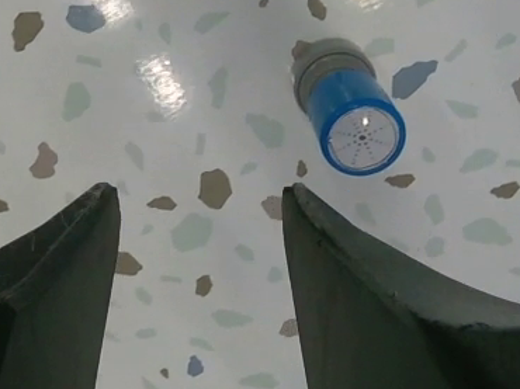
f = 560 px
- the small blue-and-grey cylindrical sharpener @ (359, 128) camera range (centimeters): 17.3
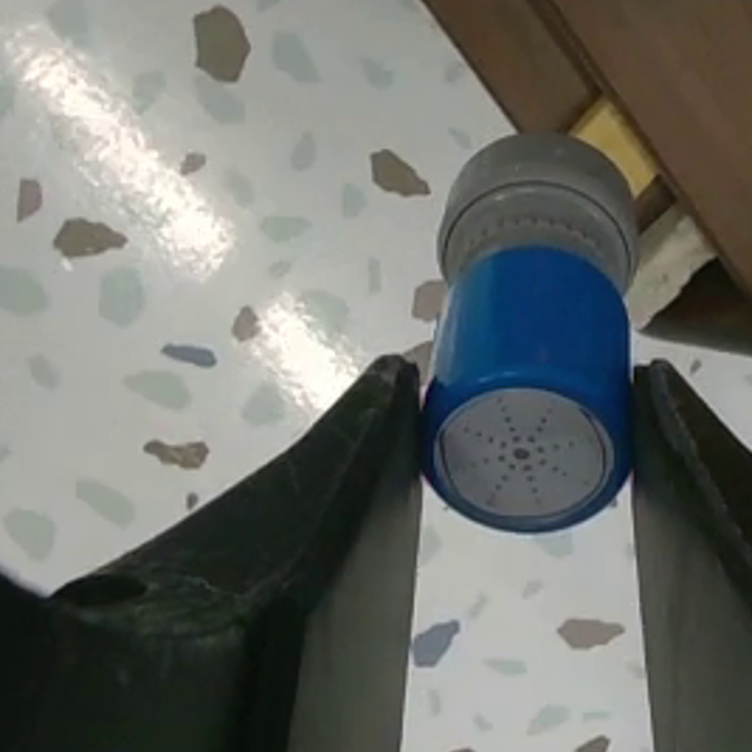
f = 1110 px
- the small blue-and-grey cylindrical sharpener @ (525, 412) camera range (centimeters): 13.0
